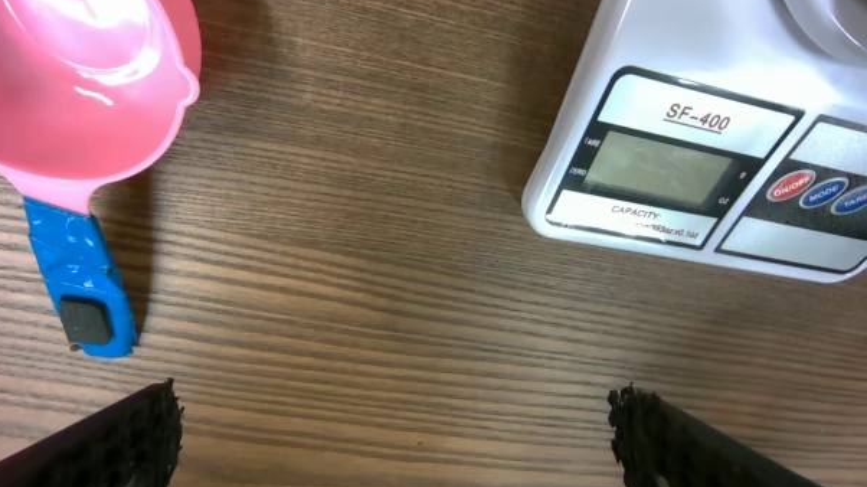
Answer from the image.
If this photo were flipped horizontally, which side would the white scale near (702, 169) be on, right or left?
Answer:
left
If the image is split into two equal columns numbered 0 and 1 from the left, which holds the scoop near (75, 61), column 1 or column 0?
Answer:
column 0
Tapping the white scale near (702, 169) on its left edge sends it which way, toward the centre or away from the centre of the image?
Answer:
away from the centre
